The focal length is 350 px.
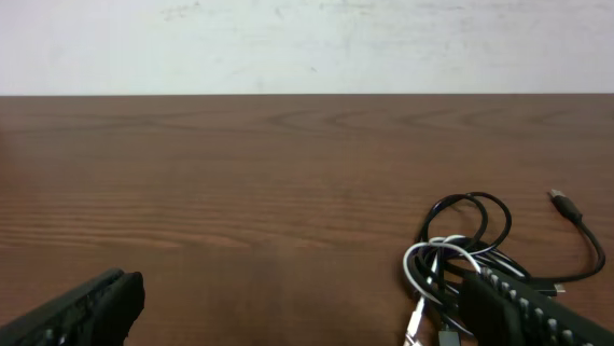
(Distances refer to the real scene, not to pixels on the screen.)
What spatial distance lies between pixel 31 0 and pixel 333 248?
1.840 ft

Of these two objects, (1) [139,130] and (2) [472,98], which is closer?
(1) [139,130]

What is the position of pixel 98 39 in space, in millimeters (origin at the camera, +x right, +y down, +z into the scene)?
(-322, -206, 528)

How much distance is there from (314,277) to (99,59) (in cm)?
49.9

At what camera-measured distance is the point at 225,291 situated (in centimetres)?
27.5

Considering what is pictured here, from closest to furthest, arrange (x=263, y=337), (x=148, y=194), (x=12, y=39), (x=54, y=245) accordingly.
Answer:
1. (x=263, y=337)
2. (x=54, y=245)
3. (x=148, y=194)
4. (x=12, y=39)

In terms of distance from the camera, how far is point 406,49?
0.54 m

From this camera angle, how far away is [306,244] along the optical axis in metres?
0.32

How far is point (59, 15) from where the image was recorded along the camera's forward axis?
508 mm

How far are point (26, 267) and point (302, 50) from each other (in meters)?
0.43

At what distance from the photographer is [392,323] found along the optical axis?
254 millimetres

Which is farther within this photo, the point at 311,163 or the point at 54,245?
the point at 311,163

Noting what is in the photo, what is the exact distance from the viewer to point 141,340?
24.3cm

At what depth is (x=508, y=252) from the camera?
30.8 cm

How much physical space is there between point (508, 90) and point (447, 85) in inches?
4.24

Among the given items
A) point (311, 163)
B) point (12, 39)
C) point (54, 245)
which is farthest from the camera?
point (12, 39)

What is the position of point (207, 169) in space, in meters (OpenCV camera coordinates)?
(-0.117, -0.004, 0.409)

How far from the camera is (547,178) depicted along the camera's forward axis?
1.298 feet

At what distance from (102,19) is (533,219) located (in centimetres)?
61.8

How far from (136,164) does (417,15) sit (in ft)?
1.46

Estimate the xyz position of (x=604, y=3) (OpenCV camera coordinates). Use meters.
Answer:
(0.444, -0.252, 0.514)

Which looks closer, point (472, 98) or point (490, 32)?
point (490, 32)

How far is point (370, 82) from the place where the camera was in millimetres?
574
